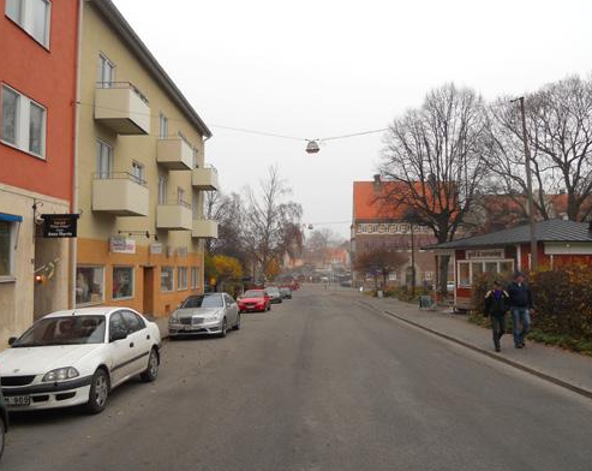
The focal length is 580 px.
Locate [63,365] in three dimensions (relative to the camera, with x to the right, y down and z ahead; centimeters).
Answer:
(-296, 165, 747)

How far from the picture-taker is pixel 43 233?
14176 mm

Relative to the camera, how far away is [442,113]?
41.4 metres

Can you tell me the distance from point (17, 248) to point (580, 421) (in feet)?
38.3

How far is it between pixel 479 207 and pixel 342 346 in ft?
97.6

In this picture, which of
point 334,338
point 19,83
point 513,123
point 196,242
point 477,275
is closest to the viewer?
point 19,83

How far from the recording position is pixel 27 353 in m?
7.99

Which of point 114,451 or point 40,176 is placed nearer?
point 114,451

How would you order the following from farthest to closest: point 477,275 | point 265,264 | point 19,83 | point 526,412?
point 265,264, point 477,275, point 19,83, point 526,412

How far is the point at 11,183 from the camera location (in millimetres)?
13051

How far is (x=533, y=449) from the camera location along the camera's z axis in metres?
5.98

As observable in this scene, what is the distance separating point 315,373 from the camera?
35.6ft

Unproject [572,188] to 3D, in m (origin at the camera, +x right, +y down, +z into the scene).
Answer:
(19.29, -3.32, 40.81)

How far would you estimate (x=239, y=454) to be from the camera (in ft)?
19.0

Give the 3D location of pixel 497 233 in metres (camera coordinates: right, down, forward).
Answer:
(10.30, -0.10, 29.88)

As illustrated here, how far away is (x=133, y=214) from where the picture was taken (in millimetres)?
19637

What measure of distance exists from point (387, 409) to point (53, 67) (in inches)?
491

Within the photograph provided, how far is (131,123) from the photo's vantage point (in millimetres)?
18898

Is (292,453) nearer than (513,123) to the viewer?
Yes

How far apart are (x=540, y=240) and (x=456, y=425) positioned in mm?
19384

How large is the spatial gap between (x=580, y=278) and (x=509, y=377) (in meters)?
5.23

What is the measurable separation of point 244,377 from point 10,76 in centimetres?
858

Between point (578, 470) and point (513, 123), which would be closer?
point (578, 470)
